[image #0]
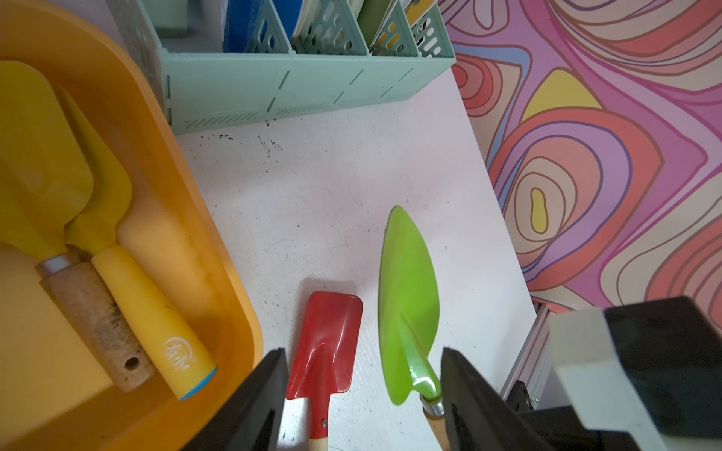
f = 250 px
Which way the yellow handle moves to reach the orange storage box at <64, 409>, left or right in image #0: left.
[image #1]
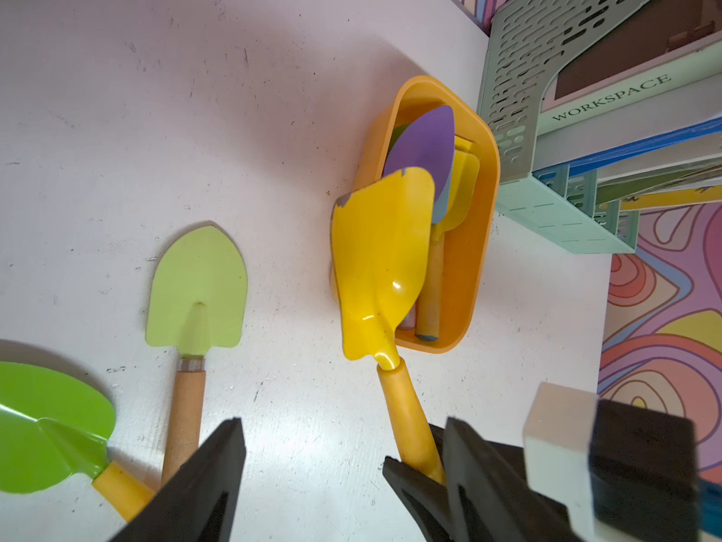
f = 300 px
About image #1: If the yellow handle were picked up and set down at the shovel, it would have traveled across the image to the left.
